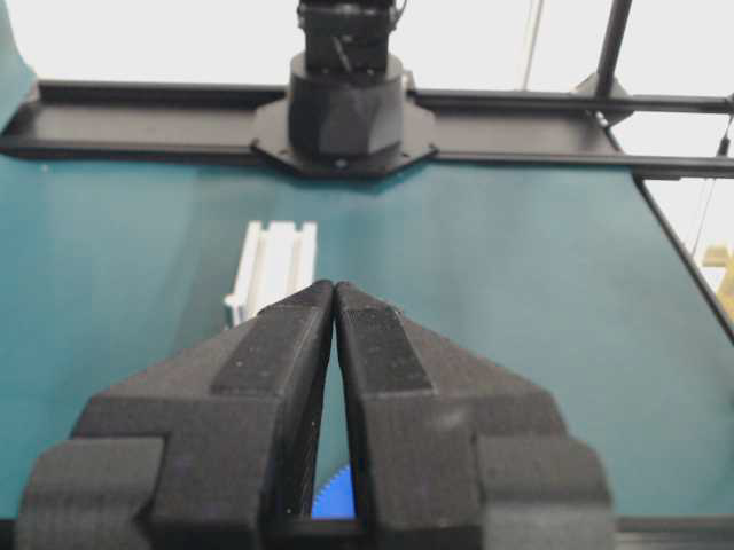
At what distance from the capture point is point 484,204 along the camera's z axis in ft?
2.482

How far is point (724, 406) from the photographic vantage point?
1.652ft

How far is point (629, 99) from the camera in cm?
100.2

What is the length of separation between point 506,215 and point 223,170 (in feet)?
1.037

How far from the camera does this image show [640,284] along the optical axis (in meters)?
0.631

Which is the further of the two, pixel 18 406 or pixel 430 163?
pixel 430 163

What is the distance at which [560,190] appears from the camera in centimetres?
78.8

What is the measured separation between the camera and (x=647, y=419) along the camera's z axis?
1.614 feet

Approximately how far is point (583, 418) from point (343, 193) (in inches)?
14.70

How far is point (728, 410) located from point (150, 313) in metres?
0.430

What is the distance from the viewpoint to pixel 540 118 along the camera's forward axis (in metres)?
0.972

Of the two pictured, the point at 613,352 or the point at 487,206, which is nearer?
the point at 613,352

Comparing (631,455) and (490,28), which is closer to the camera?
(631,455)

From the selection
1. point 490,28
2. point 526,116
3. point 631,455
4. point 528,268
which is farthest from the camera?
point 490,28

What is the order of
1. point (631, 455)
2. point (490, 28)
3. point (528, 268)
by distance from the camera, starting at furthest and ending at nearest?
1. point (490, 28)
2. point (528, 268)
3. point (631, 455)

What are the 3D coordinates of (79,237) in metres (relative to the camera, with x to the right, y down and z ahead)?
(-0.254, -0.030, 0.677)

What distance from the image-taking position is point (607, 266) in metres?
0.655

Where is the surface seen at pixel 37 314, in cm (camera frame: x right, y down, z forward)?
(-24.9, 3.5, 57.3)

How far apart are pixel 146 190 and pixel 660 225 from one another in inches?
20.73

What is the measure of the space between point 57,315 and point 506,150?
0.539 metres

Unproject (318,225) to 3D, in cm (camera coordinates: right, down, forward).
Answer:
(-3.4, -4.3, 70.8)

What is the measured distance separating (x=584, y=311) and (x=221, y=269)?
12.09 inches

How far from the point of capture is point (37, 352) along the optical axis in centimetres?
53.3
